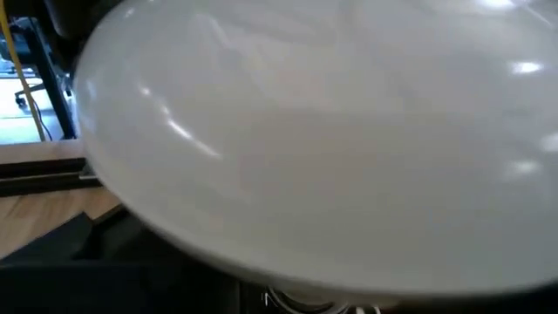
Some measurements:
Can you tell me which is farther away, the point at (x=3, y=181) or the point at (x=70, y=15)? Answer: The point at (x=3, y=181)
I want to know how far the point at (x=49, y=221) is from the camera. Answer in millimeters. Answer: 449 mm
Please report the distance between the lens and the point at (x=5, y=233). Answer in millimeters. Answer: 426 mm
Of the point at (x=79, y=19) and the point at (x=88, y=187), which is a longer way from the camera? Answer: The point at (x=88, y=187)
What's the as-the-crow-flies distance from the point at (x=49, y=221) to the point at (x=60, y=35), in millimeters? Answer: 436 mm
